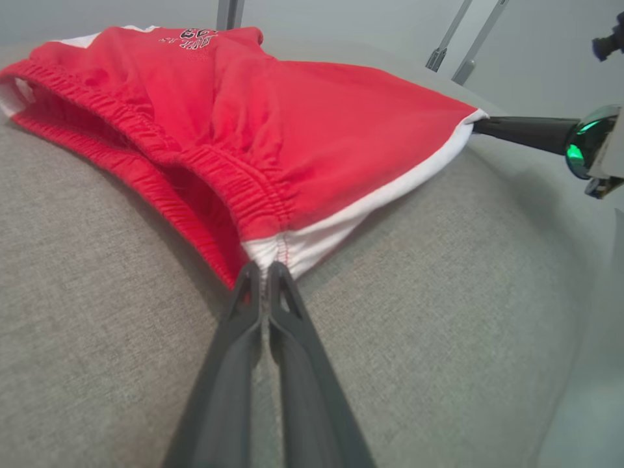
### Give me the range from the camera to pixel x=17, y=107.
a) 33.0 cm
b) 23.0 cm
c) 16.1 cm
c

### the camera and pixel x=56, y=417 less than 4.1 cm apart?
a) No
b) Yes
a

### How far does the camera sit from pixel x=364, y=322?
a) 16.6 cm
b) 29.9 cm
a

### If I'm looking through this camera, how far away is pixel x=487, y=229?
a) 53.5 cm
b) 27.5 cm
b

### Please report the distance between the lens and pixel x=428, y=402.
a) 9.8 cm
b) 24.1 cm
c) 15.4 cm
c

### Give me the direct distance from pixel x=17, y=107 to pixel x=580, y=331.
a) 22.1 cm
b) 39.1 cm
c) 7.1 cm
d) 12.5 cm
b

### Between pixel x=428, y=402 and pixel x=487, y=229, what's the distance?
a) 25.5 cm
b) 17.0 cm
b

